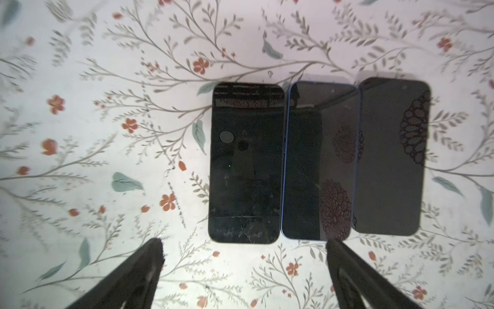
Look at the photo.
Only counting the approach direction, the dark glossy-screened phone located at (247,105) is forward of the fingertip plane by 0.112 m.
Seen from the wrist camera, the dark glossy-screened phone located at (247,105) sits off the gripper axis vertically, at 0.049 m up.
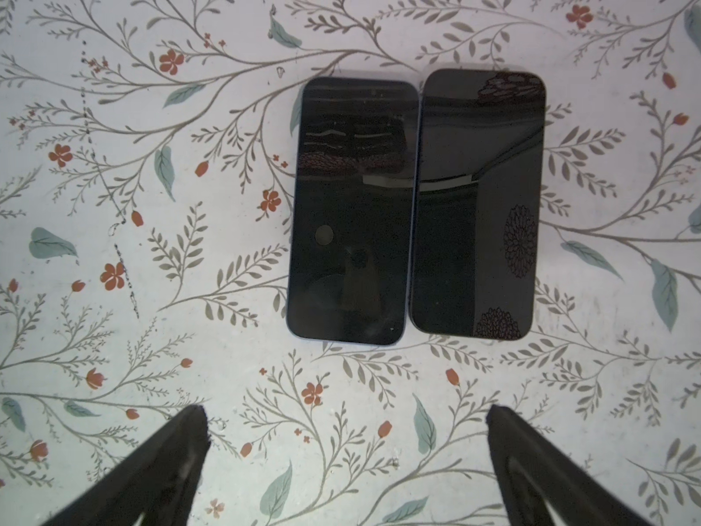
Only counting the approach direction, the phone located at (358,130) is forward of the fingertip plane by 0.130 m.
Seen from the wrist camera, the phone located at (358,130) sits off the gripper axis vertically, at 0.073 m up.
